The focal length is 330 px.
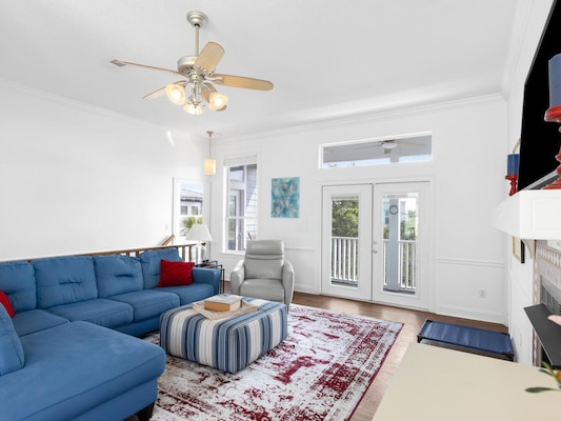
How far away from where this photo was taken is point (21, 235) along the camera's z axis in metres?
3.88

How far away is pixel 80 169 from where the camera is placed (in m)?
4.48

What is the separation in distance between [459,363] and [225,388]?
1824 mm

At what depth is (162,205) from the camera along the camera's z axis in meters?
5.60

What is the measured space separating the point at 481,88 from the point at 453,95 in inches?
12.2

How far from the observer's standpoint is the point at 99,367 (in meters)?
1.85

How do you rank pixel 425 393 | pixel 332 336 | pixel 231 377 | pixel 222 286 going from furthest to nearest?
pixel 222 286, pixel 332 336, pixel 231 377, pixel 425 393

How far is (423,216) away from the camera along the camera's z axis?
4.58m

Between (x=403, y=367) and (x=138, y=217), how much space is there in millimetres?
4877

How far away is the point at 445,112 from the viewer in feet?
14.5

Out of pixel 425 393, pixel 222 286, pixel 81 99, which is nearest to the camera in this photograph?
pixel 425 393

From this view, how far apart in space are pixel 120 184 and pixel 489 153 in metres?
5.16

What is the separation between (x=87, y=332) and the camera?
2.33 metres

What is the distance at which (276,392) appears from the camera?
2428 mm

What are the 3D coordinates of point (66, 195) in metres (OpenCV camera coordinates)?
(-2.84, -0.20, 4.32)

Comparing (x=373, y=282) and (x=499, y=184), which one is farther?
(x=373, y=282)

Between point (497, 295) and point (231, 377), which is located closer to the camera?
point (231, 377)

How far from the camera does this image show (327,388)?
2496 mm

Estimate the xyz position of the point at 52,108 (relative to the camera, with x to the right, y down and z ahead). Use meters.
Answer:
(-2.94, -1.31, 4.18)

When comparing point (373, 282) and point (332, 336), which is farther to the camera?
point (373, 282)

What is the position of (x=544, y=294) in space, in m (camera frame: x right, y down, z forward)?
(1.47, 0.47, 1.83)

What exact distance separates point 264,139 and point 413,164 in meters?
2.64

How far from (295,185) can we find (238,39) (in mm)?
3090
